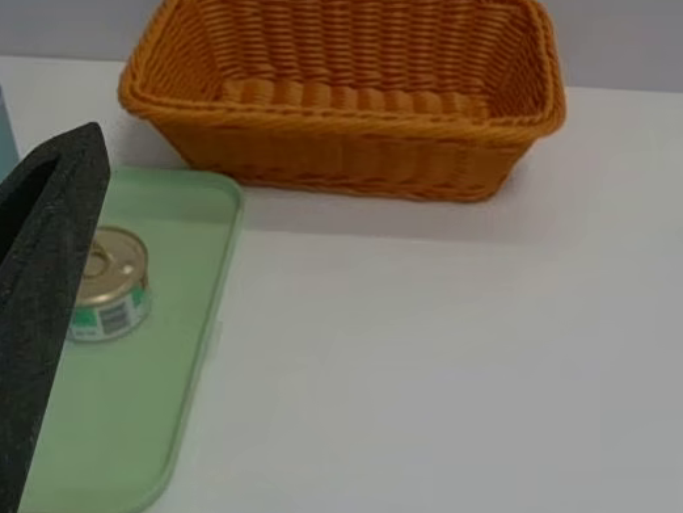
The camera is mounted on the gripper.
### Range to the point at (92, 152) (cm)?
About 11.4 centimetres.

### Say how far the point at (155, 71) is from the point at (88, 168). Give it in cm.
About 50.4 centimetres.

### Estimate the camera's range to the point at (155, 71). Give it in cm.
About 59.3 centimetres.

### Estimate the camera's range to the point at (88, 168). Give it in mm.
About 113 millimetres.

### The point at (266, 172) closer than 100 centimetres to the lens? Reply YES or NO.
YES.

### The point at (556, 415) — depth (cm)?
About 46.6 centimetres.

